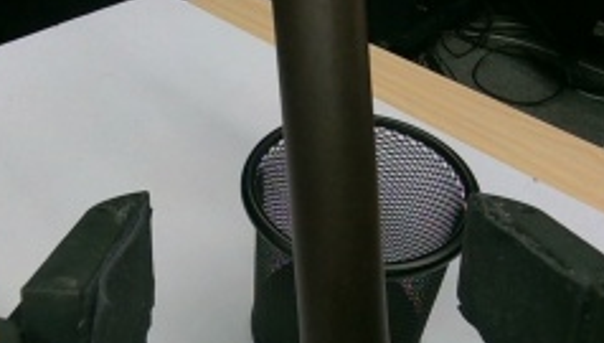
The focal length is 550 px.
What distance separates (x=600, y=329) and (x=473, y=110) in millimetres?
414

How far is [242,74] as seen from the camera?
1.467ft

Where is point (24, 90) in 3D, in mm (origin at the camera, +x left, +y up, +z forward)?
(214, 63, 412)

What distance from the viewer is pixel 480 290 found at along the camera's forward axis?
0.09m

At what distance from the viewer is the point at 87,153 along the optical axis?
36.2 centimetres

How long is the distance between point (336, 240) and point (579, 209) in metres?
0.30

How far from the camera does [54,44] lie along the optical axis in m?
0.47

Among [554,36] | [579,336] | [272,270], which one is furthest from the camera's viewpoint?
[554,36]

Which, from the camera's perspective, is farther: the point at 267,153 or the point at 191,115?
the point at 191,115

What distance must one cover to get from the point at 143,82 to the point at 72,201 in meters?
0.14

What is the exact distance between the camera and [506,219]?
0.291 ft

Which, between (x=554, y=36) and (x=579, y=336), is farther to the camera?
(x=554, y=36)

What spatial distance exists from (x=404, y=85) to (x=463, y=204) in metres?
0.29

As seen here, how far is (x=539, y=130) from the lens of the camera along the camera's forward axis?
0.45 meters

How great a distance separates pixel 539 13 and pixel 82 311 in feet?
6.24

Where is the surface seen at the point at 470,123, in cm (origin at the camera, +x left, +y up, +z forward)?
(-13.3, 3.8, 45.0)

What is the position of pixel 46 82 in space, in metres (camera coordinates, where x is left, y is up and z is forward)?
(0.200, 0.070, 0.422)

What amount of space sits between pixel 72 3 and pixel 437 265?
1.03 metres

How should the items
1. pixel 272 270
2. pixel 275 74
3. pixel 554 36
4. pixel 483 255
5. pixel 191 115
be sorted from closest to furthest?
pixel 483 255, pixel 272 270, pixel 191 115, pixel 275 74, pixel 554 36

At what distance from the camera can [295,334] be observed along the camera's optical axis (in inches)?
8.81

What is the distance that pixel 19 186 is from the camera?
0.33 meters

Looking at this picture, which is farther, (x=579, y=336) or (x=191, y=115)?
(x=191, y=115)

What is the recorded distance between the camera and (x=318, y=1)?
10.3 centimetres
